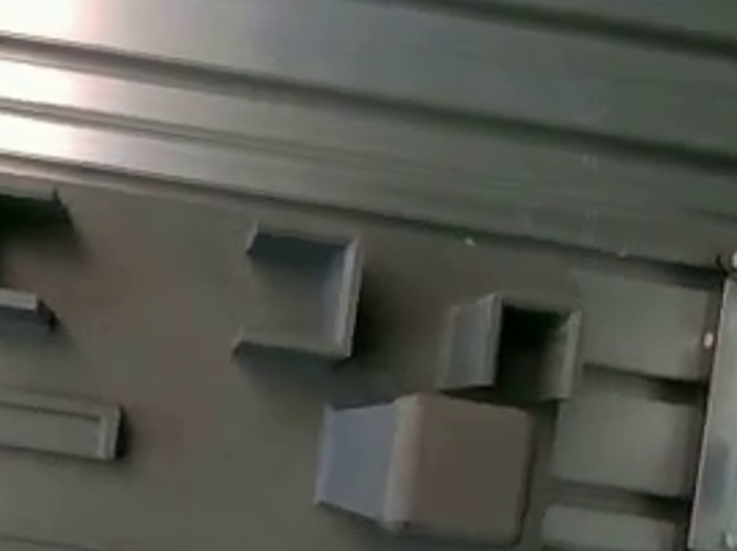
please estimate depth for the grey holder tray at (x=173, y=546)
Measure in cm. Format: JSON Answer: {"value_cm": 34.2}
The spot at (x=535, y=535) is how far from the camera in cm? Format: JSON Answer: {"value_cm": 36.9}
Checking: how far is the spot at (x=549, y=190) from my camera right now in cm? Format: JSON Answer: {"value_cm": 39.1}
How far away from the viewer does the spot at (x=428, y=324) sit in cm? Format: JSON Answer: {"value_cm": 37.0}
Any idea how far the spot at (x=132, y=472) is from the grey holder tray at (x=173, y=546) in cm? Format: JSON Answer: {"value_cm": 2.8}
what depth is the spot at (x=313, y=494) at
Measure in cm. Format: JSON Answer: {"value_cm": 35.4}
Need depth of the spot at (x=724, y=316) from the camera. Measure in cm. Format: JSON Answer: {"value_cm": 38.6}
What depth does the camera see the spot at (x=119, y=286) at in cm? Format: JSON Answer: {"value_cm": 35.2}
